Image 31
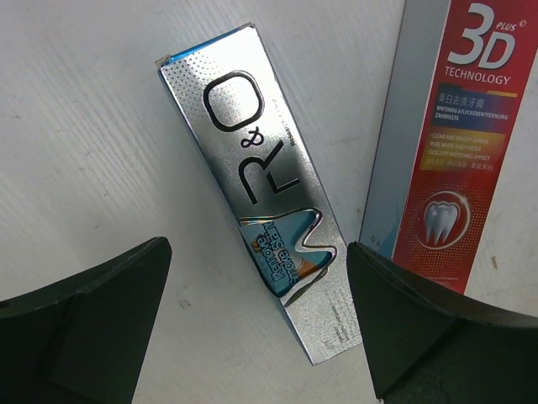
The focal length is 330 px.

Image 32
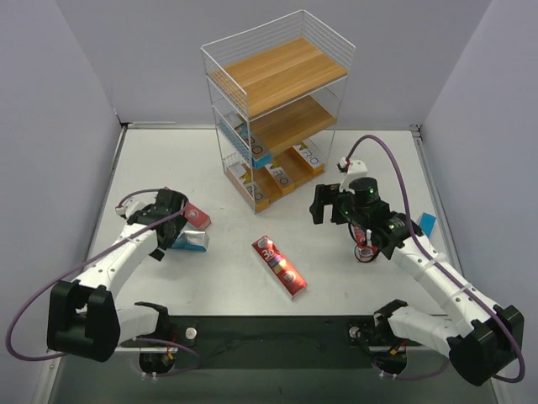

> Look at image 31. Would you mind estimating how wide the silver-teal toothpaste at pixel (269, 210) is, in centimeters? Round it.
5
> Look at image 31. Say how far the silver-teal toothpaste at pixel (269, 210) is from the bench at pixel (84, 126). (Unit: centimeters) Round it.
11
